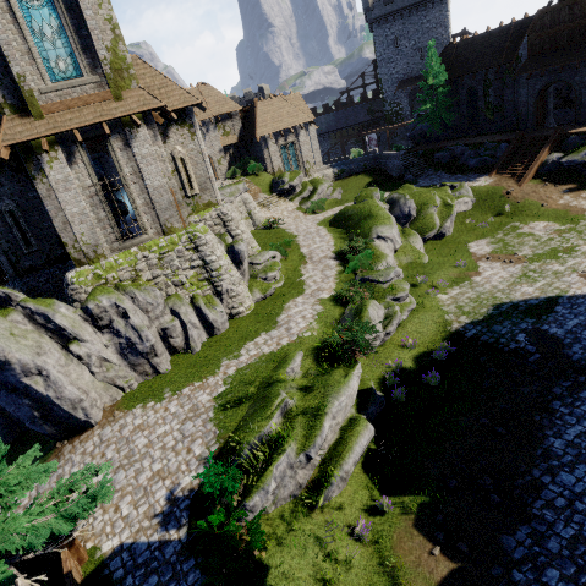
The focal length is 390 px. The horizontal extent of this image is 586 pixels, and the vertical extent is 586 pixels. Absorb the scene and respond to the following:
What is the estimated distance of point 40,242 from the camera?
18940mm

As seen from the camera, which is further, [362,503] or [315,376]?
[315,376]

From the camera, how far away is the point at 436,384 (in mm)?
16521

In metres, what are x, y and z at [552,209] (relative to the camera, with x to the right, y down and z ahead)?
(18.10, -5.83, 29.33)

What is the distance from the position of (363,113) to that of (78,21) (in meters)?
55.3

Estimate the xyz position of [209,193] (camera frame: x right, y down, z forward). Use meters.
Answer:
(-5.06, -5.94, 23.24)

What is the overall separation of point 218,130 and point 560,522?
40.4 meters

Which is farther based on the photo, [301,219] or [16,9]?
[301,219]

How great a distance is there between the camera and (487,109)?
1656 inches

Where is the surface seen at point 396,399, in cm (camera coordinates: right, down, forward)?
(405, 423, 1585)

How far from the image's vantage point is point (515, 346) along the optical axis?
57.2 feet

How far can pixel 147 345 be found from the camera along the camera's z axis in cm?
1656

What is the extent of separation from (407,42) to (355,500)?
6330cm

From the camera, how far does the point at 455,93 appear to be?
44.1 metres

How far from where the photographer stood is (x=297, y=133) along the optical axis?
42.1 meters

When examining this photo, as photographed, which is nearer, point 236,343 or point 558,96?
point 236,343

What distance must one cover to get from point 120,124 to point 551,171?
31.5m

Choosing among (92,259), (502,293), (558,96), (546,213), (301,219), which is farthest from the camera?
(558,96)

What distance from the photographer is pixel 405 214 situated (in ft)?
98.7

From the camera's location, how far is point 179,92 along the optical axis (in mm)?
21045

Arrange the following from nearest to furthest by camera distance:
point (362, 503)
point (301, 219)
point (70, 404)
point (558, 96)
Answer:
point (362, 503) < point (70, 404) < point (301, 219) < point (558, 96)

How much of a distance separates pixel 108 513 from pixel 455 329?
16.4 metres

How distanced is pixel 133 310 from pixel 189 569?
10389 mm
